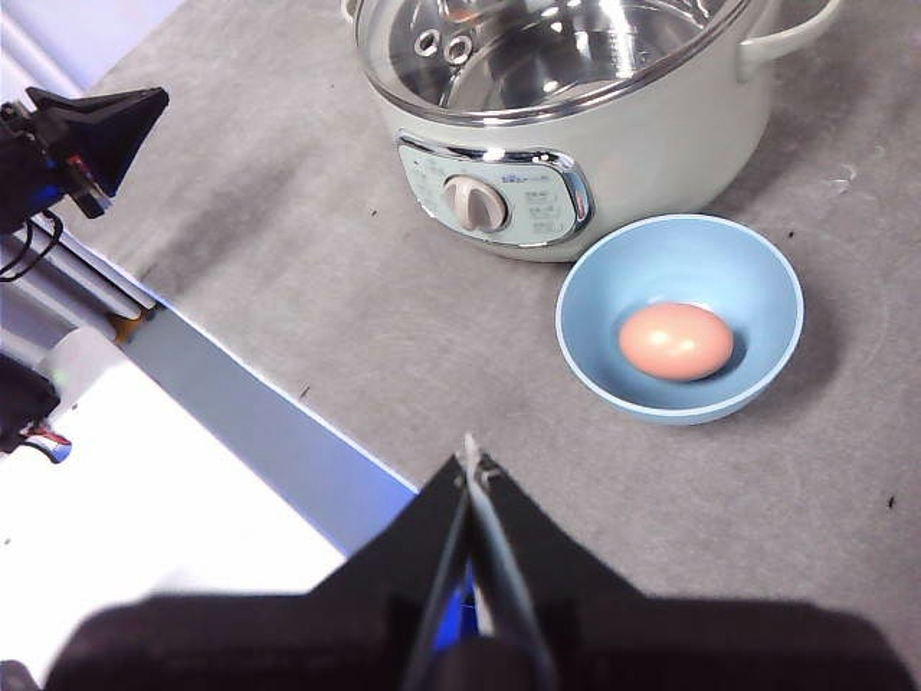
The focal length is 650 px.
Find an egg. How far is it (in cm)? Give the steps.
Pixel: (675, 341)
Endpoints: (616, 337), (734, 347)
Size in pixels = √((734 − 616)² + (347 − 337)²) = 118 px
Actual size ≈ 6.1 cm
Depth = focal length × actual size ÷ size in pixels = 650 × 6.1 ÷ 118 = 33.6 cm
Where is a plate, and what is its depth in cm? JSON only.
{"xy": [605, 288], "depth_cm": 38.1}
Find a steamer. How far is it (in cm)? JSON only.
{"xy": [576, 121], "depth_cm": 31.5}
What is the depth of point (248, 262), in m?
0.533
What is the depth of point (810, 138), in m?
0.426
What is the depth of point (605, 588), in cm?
8.1
